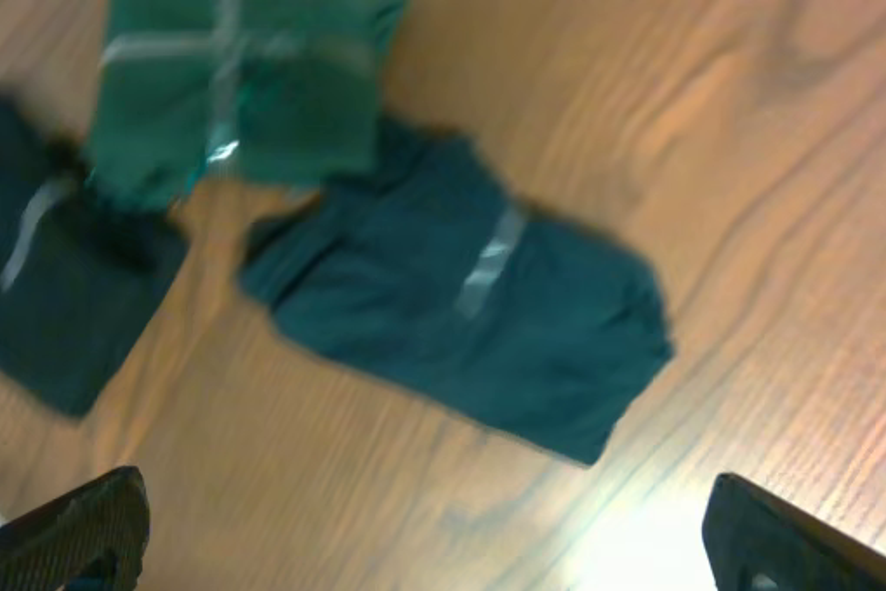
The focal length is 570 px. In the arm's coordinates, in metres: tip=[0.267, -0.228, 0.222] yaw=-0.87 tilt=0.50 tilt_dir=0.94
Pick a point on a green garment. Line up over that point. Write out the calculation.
Green garment: at (304, 96)
Spot straight below the gripper: (477, 399)
Offset right in the image: about -0.091 m
Offset up in the image: about 0.159 m
Image right, in the arm's axes = (cos(yaw), sin(yaw)) = (cos(-0.87), sin(-0.87)) = (0.645, -0.764)
Image up, in the arm's axes = (-sin(yaw), cos(yaw)) = (0.764, 0.645)
Move = offset right * image right + offset up * image up = -0.091 * (0.645, -0.764) + 0.159 * (0.764, 0.645) = (0.063, 0.172) m
Target = tip + move = (0.267, -0.228) + (0.063, 0.172) = (0.330, -0.056) m
Distance to move = sqrt(0.063^2 + 0.172^2) = 0.183 m
Lined up before the move (within 0.02 m)? 0.183 >= 0.02, so no
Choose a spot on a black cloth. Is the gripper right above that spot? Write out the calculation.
Black cloth: at (541, 365)
Spot straight below the gripper: (477, 399)
Offset right in the image: about 0.033 m
Offset up in the image: about 0.018 m
Image right, in the arm's axes = (cos(yaw), sin(yaw)) = (cos(-0.87), sin(-0.87)) = (0.645, -0.764)
Image up, in the arm's axes = (-sin(yaw), cos(yaw)) = (0.764, 0.645)
Move = offset right * image right + offset up * image up = 0.033 * (0.645, -0.764) + 0.018 * (0.764, 0.645) = (0.035, -0.014) m
Target = tip + move = (0.267, -0.228) + (0.035, -0.014) = (0.302, -0.242) m
Distance to move = sqrt(0.035^2 + (-0.014)^2) = 0.038 m
Lined up (within 0.02 m)? 0.038 >= 0.02, so no
